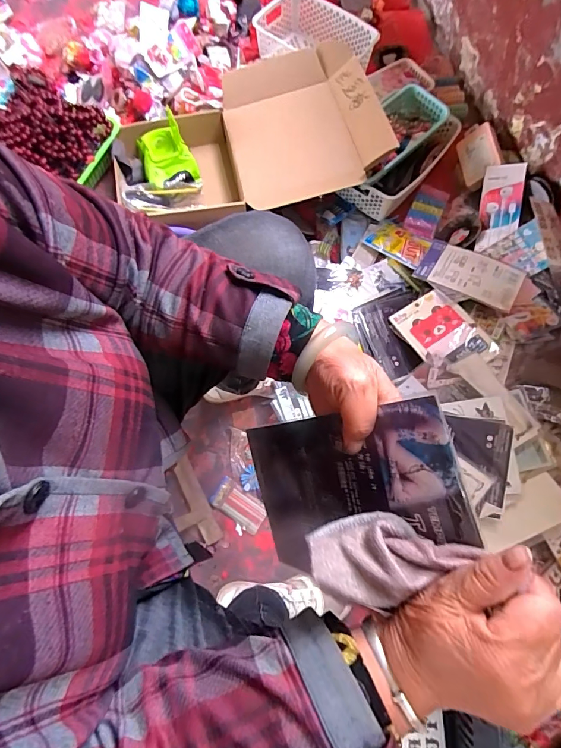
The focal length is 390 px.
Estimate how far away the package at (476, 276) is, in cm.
80.0
